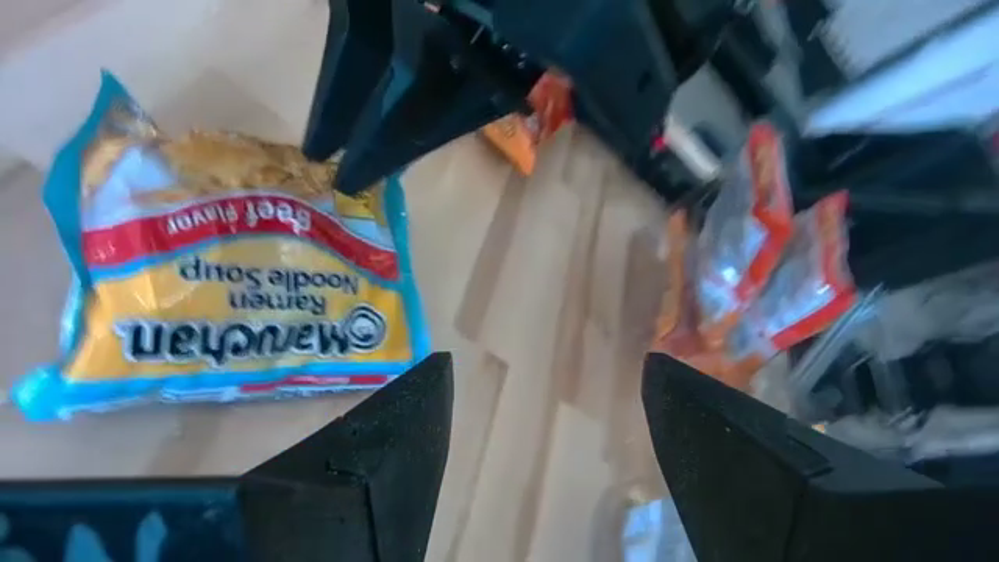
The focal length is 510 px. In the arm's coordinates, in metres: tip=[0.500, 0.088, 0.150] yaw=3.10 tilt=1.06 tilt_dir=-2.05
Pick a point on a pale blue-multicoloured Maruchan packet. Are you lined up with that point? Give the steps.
Pale blue-multicoloured Maruchan packet: at (234, 289)
Going straight down, the gripper lands at: (311, 483)
Error right in the image ≈ -0.054 m
Error up in the image ≈ 0.054 m
Image right, in the arm's axes = (cos(yaw), sin(yaw)) = (cos(3.10), sin(3.10)) = (-0.999, 0.042)
Image up, in the arm's axes = (-sin(yaw), cos(yaw)) = (-0.042, -0.999)
Move = error right × image right + error up × image up = -0.054 × (-0.999, 0.042) + 0.054 × (-0.042, -0.999) = (0.052, -0.056) m
New position = tip + move = (0.500, 0.088) + (0.052, -0.056) = (0.552, 0.032) m
Distance to move = √(0.052² + (-0.056)²) = 0.076 m
Lined up (within 0.02 m)? 0.076 ≥ 0.02, so no
